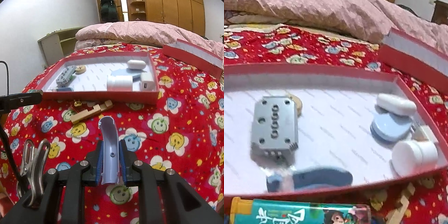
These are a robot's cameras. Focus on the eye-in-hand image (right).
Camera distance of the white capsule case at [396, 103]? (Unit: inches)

11 in

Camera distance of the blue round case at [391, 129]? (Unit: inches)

10 in

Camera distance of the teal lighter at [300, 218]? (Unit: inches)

4 in

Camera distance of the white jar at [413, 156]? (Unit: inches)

8 in

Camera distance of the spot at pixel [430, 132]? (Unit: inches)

11 in

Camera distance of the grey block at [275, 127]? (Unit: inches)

7 in

